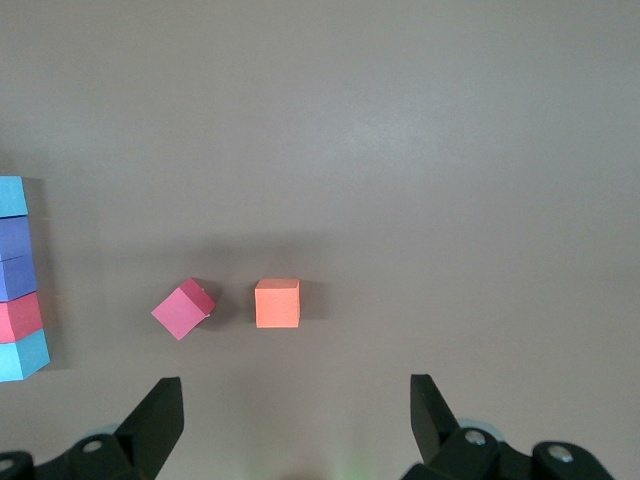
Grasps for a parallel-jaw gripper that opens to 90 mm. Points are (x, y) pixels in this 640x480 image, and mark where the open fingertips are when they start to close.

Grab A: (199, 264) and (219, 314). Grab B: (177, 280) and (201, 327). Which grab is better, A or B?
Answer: B

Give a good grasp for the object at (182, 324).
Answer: [[163, 289], [208, 326]]

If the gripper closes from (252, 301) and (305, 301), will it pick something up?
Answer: Yes

